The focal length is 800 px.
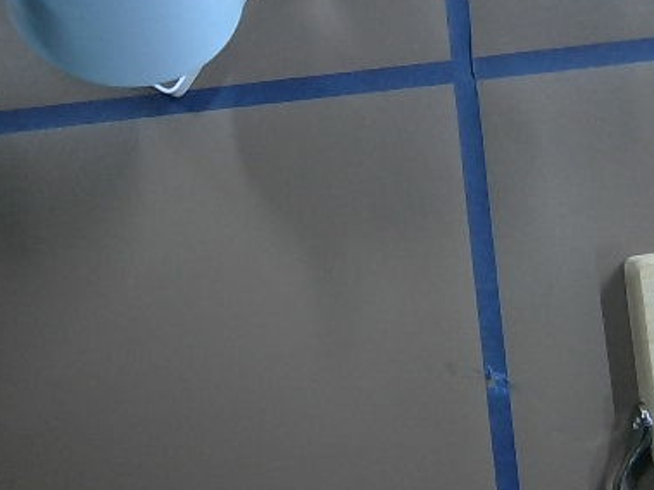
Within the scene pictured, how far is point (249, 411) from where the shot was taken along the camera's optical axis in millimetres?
353

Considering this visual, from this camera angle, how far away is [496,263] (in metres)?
0.346

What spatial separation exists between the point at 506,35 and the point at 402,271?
4.38 inches

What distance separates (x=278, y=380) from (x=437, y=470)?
79 millimetres

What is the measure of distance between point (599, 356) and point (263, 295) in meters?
0.148

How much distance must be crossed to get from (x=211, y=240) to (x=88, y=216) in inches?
2.14

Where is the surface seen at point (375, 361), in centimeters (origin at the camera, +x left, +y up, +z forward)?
(-2.1, -5.1, 35.0)

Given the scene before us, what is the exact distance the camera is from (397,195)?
0.347 meters

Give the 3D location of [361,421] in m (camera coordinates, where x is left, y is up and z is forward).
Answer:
(-0.015, -0.077, 0.351)

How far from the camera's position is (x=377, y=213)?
347 mm

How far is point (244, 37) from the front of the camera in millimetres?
347

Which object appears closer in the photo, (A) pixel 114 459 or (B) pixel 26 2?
(B) pixel 26 2

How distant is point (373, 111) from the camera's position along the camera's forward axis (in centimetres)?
34.6

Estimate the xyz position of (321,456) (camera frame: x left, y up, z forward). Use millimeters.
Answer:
(2, -92, 352)

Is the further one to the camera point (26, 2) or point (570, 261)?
point (570, 261)

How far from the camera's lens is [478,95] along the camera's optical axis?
0.343m

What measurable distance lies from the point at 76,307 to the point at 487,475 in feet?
0.633

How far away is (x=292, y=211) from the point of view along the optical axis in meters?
0.349

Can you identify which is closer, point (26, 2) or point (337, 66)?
point (26, 2)

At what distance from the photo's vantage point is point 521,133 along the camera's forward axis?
0.344m

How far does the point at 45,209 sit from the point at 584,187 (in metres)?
0.234
